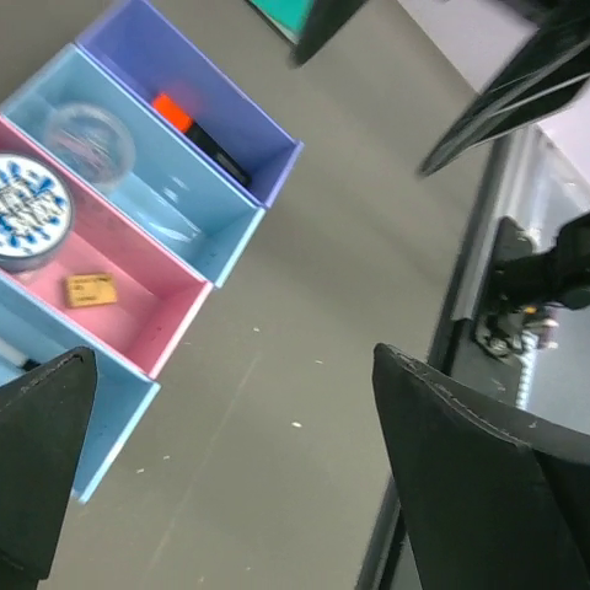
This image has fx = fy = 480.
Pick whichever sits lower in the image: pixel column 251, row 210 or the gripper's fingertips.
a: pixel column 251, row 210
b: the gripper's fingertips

b: the gripper's fingertips

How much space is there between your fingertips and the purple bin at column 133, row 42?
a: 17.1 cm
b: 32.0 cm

b: 32.0 cm

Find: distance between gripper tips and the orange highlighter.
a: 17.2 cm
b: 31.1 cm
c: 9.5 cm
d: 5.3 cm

b: 31.1 cm

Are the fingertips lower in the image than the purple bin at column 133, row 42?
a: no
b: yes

b: yes

